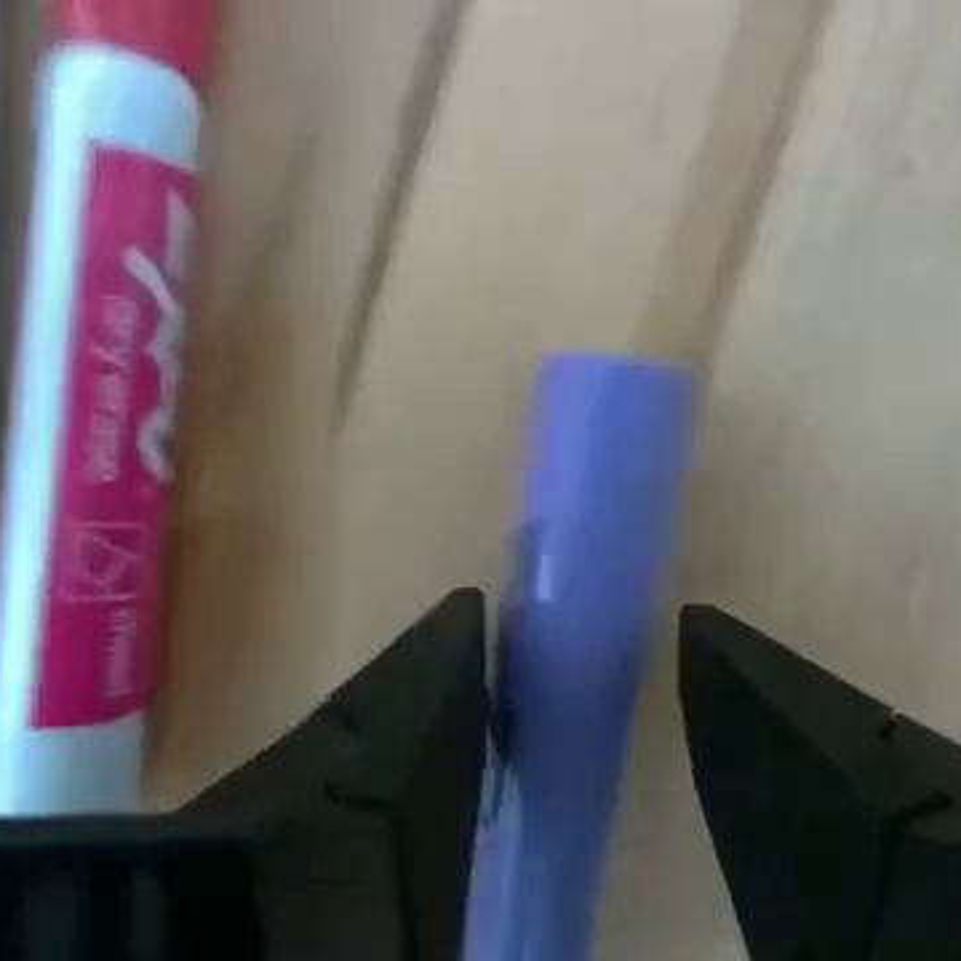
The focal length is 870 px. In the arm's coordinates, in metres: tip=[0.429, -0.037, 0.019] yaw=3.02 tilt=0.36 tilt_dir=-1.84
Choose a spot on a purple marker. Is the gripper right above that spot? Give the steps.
Purple marker: pixel (593, 508)
Going straight down, the gripper lands at: (586, 639)
Offset right in the image ≈ -0.001 m
Offset up in the image ≈ 0.017 m
Image right, in the arm's axes = (cos(yaw), sin(yaw)) = (cos(3.02), sin(3.02)) = (-0.993, 0.121)
Image up, in the arm's axes = (-sin(yaw), cos(yaw)) = (-0.121, -0.993)
Move = offset right · image right + offset up · image up = -0.001 · (-0.993, 0.121) + 0.017 · (-0.121, -0.993) = (-0.001, -0.017) m
New position = tip + move = (0.429, -0.037) + (-0.001, -0.017) = (0.428, -0.054) m
Distance to move = √((-0.001)² + (-0.017)²) = 0.017 m
Lined up (within 0.02 m)? 0.017 < 0.02, so yes
